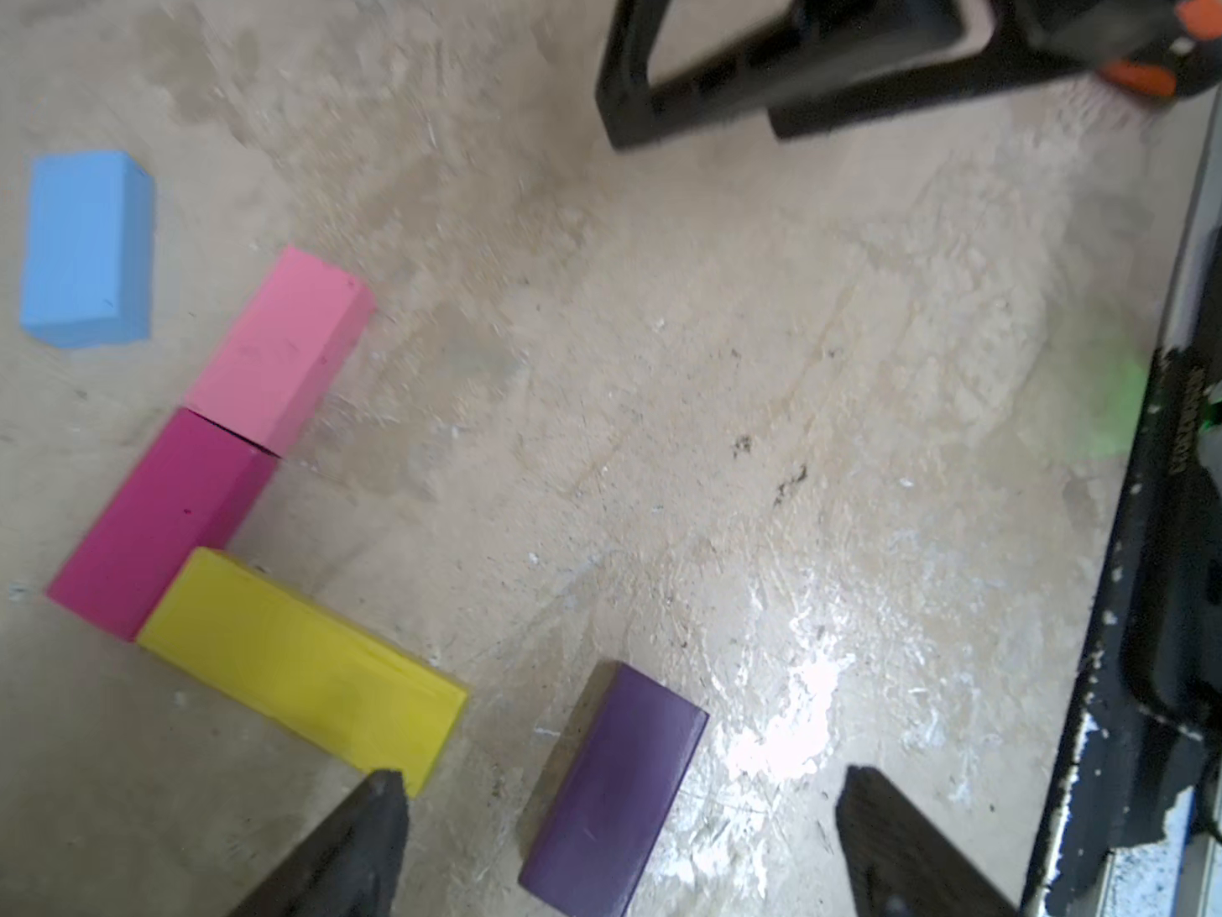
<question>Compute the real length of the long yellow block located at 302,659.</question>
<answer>Approximately 9.0 cm</answer>
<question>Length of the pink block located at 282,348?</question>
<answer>Approximately 5.9 cm</answer>
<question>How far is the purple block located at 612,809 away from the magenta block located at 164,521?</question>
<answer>Approximately 15.0 cm</answer>
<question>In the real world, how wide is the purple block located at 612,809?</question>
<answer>Approximately 2.9 cm</answer>
